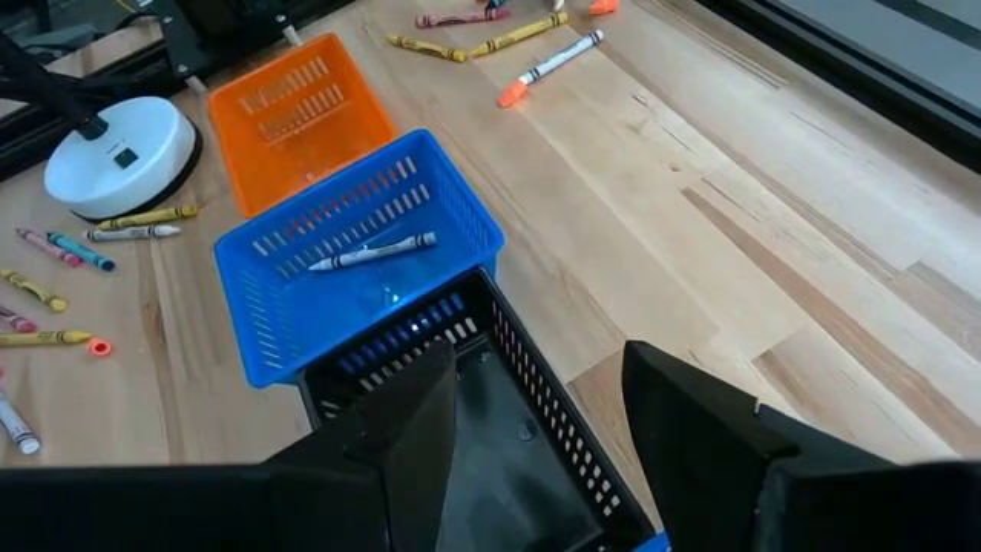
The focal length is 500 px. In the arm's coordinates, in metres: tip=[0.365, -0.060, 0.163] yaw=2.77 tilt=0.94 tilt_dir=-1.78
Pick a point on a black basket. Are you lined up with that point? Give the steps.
Black basket: at (540, 497)
Going straight down, the gripper lands at: (591, 480)
Gap right in the image ≈ -0.028 m
Gap up in the image ≈ -0.002 m
Image right, in the arm's axes = (cos(yaw), sin(yaw)) = (cos(2.77), sin(2.77)) = (-0.932, 0.363)
Image up, in the arm's axes = (-sin(yaw), cos(yaw)) = (-0.363, -0.932)
Move = gap right · image right + gap up · image up = -0.028 · (-0.932, 0.363) + (-0.002) · (-0.363, -0.932) = (0.027, -0.008) m
Target = tip + move = (0.365, -0.060) + (0.027, -0.008) = (0.392, -0.068) m
Length of the move = √(0.027² + (-0.008)²) = 0.028 m
Lined up (within 0.02 m)? 0.028 ≥ 0.02, so no
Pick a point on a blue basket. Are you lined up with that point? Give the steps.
Blue basket: at (400, 197)
Going straight down, the gripper lands at: (591, 480)
Gap right in the image ≈ -0.114 m
Gap up in the image ≈ 0.188 m
Image right, in the arm's axes = (cos(yaw), sin(yaw)) = (cos(2.77), sin(2.77)) = (-0.932, 0.363)
Image up, in the arm's axes = (-sin(yaw), cos(yaw)) = (-0.363, -0.932)
Move = gap right · image right + gap up · image up = -0.114 · (-0.932, 0.363) + 0.188 · (-0.363, -0.932) = (0.038, -0.217) m
Target = tip + move = (0.365, -0.060) + (0.038, -0.217) = (0.403, -0.277) m
Length of the move = √(0.038² + (-0.217)²) = 0.220 m
Lined up (within 0.02 m)? 0.220 ≥ 0.02, so no
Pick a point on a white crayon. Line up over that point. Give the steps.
White crayon: at (423, 239)
Going straight down, the gripper lands at: (591, 480)
Gap right in the image ≈ -0.100 m
Gap up in the image ≈ 0.160 m
Image right, in the arm's axes = (cos(yaw), sin(yaw)) = (cos(2.77), sin(2.77)) = (-0.932, 0.363)
Image up, in the arm's axes = (-sin(yaw), cos(yaw)) = (-0.363, -0.932)
Move = gap right · image right + gap up · image up = -0.100 · (-0.932, 0.363) + 0.160 · (-0.363, -0.932) = (0.035, -0.185) m
Target = tip + move = (0.365, -0.060) + (0.035, -0.185) = (0.400, -0.245) m
Length of the move = √(0.035² + (-0.185)²) = 0.188 m
Lined up already (within 0.02 m)? 0.188 ≥ 0.02, so no
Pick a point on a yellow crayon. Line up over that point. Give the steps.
Yellow crayon: at (509, 40)
Going straight down, the gripper lands at: (591, 480)
Gap right in the image ≈ -0.039 m
Gap up in the image ≈ 0.366 m
Image right, in the arm's axes = (cos(yaw), sin(yaw)) = (cos(2.77), sin(2.77)) = (-0.932, 0.363)
Image up, in the arm's axes = (-sin(yaw), cos(yaw)) = (-0.363, -0.932)
Move = gap right · image right + gap up · image up = -0.039 · (-0.932, 0.363) + 0.366 · (-0.363, -0.932) = (-0.097, -0.355) m
Target = tip + move = (0.365, -0.060) + (-0.097, -0.355) = (0.268, -0.415) m
Length of the move = √((-0.097)² + (-0.355)²) = 0.368 m
Lined up already (within 0.02 m)? 0.368 ≥ 0.02, so no
